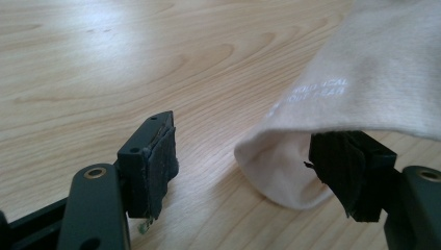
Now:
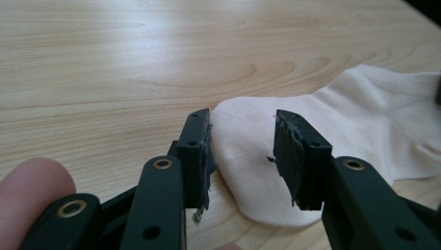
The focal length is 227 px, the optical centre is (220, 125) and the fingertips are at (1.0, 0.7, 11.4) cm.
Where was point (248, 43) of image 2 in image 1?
[176, 29]
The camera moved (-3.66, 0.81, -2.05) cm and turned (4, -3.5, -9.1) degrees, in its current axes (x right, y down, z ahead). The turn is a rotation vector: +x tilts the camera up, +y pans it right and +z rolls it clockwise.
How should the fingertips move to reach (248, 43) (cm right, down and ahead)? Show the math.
Same point in image 1: (176, 29)
Lens distortion: small
Without the rotation = (176, 29) rotated by (-4, 3.5, 9.1) degrees = (205, 43)
Disparity in x = 205 - 248 = -43 px
Pixels from centre = 205 - 220 = -15 px
Depth = (focal length × move right - pixels from centre × move ahead) / disparity = (227 × (-3.66) - (-15) × (-2.05)) / (-43) = (-830.82 - 30.75) / (-43) = -861.57 / (-43) = 20.0 cm
Right of the camera = (x - centre x) × depth / focal length = (248 - 220) × 20.0 / 227 = 2.5 cm
Down from the camera = (y - centre y) × depth / focal length = (43 - 125) × 20.0 / 227 = -7.2 cm
Offset = (right, down, depth) - fingertips = (2.5, -7.2, 20.0) - (1.0, 0.7, 11.4) = (1.5, -7.9, 8.6) cm
Would closing now pinch that exact spot? no
